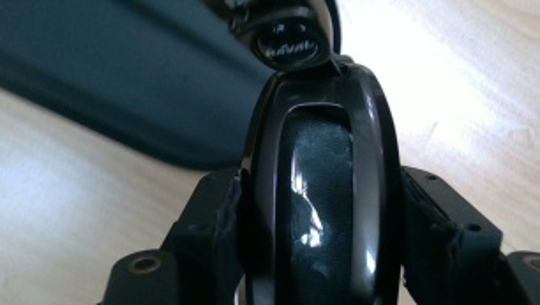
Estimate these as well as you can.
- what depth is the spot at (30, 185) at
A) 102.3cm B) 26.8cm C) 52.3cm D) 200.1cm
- B)
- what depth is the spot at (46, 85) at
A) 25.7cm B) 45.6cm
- A)
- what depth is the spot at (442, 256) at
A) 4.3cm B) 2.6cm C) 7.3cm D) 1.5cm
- C)
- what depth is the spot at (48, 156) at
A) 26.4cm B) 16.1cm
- A)
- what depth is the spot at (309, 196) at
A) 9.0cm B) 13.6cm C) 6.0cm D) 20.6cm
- A)
